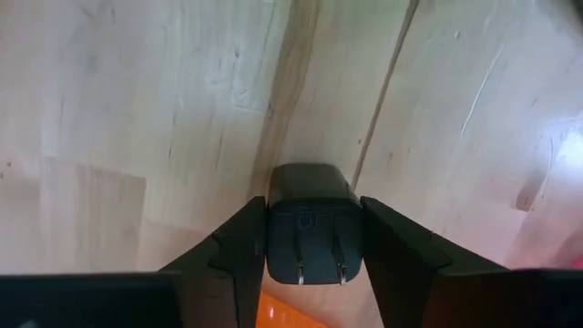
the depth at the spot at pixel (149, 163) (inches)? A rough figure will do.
5 inches.
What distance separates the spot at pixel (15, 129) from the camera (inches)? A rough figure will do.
5 inches.
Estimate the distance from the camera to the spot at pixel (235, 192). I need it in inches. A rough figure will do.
5 inches.
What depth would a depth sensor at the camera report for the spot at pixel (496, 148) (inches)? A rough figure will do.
5 inches.
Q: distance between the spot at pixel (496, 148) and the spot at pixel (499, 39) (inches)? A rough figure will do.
2 inches.
